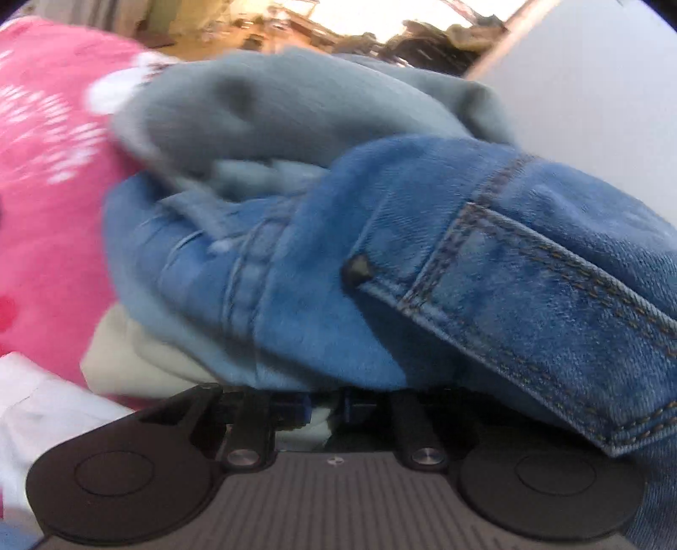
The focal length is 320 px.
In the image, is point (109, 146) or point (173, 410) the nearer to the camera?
point (173, 410)

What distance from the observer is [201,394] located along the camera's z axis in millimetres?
81

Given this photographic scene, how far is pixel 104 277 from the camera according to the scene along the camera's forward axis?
167mm

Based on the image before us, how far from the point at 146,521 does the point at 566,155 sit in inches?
47.96

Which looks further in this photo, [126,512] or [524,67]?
[524,67]

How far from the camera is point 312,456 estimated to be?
0.06 m

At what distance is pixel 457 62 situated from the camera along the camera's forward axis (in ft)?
3.64

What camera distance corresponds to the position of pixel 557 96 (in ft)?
2.42

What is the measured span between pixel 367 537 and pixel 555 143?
118.2 centimetres

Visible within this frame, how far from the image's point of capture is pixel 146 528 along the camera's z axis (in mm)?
31

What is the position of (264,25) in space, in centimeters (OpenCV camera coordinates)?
(-56.7, -196.0, 186.2)

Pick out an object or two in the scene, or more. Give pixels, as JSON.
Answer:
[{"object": "jeans", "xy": [423, 262]}]

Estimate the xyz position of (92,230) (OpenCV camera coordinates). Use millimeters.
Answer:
(-175, -35, 176)

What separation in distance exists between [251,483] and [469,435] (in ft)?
0.16

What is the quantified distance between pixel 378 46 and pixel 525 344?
69.27 inches

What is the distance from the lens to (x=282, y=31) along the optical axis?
1.88m

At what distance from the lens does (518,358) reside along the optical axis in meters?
0.06

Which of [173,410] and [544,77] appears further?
[544,77]
